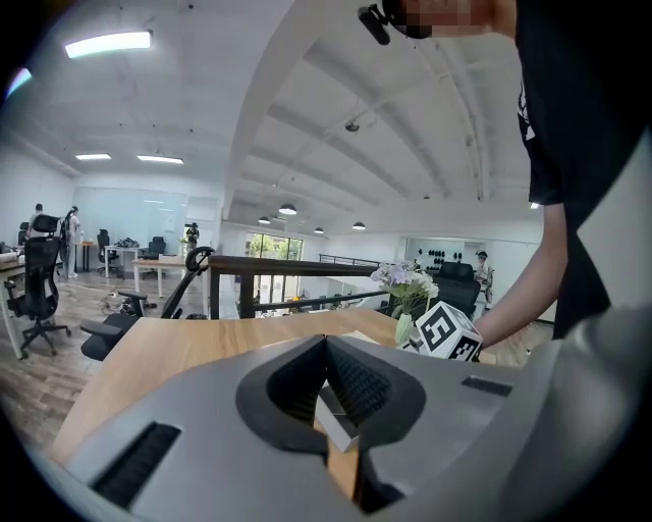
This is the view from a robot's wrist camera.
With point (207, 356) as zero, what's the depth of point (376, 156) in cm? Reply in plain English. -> That's about 329 cm.
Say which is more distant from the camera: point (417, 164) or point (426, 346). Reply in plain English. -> Point (417, 164) lies farther out.
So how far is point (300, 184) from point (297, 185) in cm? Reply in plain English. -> Estimated: 12 cm.
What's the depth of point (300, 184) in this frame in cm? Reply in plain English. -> Depth: 514 cm.
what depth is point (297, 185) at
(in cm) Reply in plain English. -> 521 cm.
